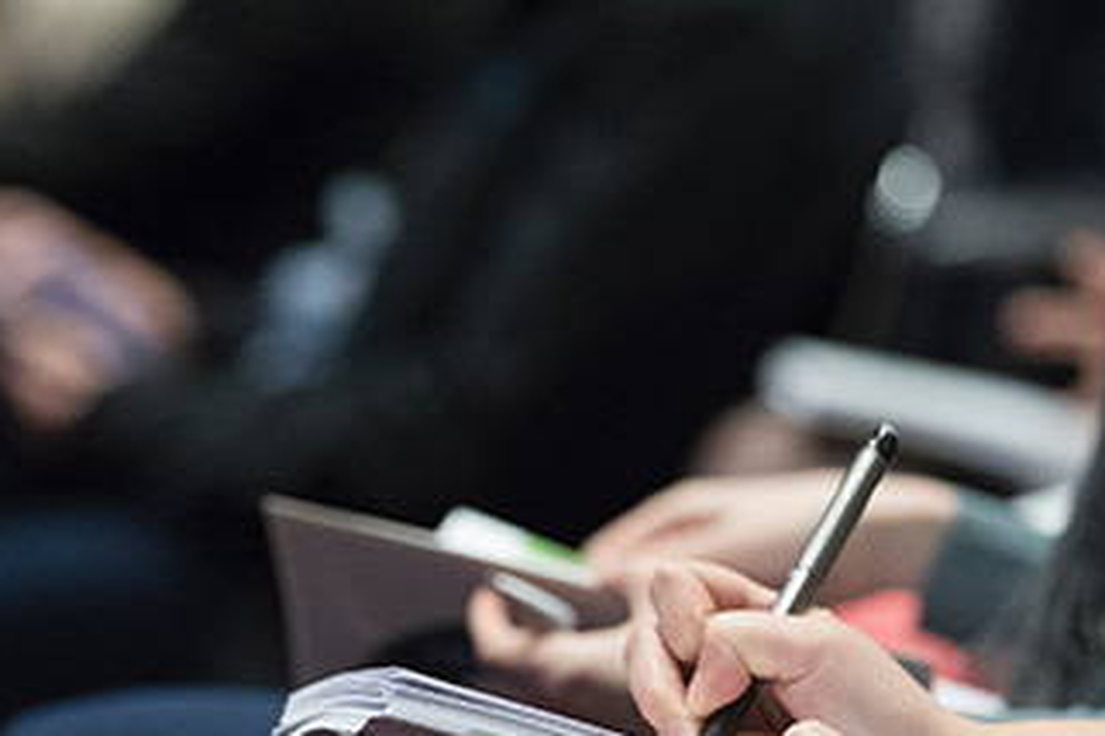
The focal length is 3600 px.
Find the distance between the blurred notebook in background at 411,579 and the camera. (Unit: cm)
~104.0 cm
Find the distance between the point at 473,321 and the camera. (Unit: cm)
~155.6 cm
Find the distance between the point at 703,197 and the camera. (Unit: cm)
~150.0 cm
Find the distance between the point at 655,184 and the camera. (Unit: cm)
~148.9 cm
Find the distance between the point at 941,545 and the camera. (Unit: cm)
~114.7 cm
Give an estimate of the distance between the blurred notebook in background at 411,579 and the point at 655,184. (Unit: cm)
~49.2 cm
